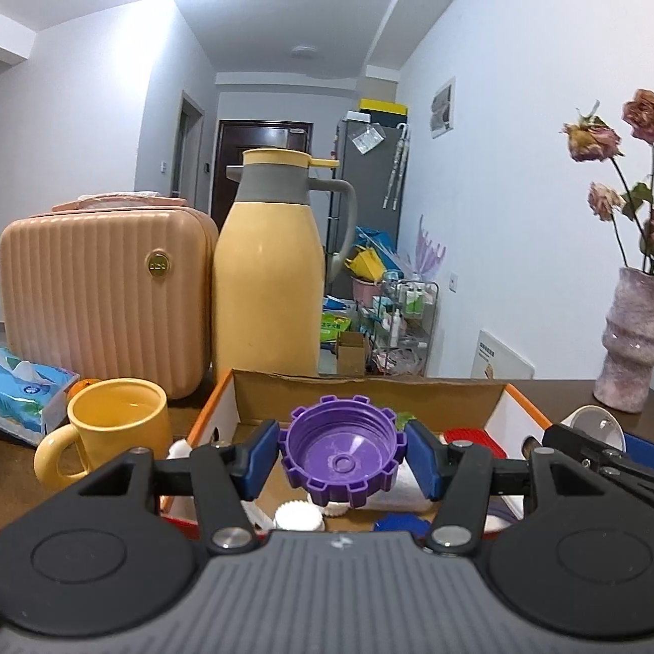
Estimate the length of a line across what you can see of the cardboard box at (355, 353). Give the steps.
Physical size: about 18.1 cm
Opposite edges: (336, 353), (368, 353)
Size in pixels = 368 - 336 = 32 px
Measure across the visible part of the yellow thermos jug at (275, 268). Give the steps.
Physical size: about 14.5 cm
Opposite edges: (213, 259), (333, 277)
Size in pixels = sqrt((333 - 213)^2 + (277 - 259)^2) = 121 px
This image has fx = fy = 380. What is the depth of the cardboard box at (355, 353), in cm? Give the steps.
Depth = focal length * physical size / size in pixels = 380 * 18.1 / 32 = 214.9 cm
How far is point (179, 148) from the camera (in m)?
3.123
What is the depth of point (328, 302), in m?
2.929
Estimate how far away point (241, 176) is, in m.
0.392
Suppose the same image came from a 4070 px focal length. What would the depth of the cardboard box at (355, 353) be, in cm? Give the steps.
Depth = focal length * physical size / size in pixels = 4070 * 18.1 / 32 = 2302.1 cm
